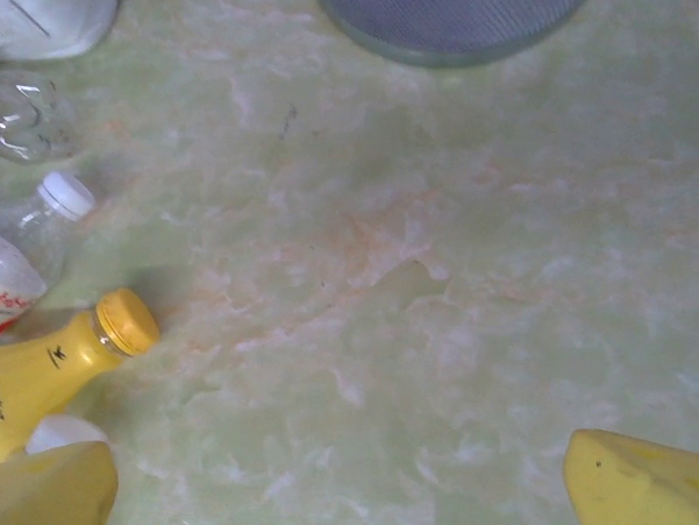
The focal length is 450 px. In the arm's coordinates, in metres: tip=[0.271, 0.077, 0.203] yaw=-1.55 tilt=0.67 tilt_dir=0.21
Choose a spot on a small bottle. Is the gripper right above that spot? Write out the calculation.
Small bottle: at (9, 243)
Going straight down, the gripper lands at: (386, 405)
Gap right in the image ≈ -0.255 m
Gap up in the image ≈ 0.114 m
Image right, in the arm's axes = (cos(yaw), sin(yaw)) = (cos(-1.55), sin(-1.55)) = (0.021, -1.000)
Image up, in the arm's axes = (-sin(yaw), cos(yaw)) = (1.000, 0.021)
Move = gap right · image right + gap up · image up = -0.255 · (0.021, -1.000) + 0.114 · (1.000, 0.021) = (0.109, 0.257) m
Target = tip + move = (0.271, 0.077) + (0.109, 0.257) = (0.380, 0.334) m
Distance to move = √(0.109² + 0.257²) = 0.279 m
Lined up (within 0.02 m)? 0.279 ≥ 0.02, so no
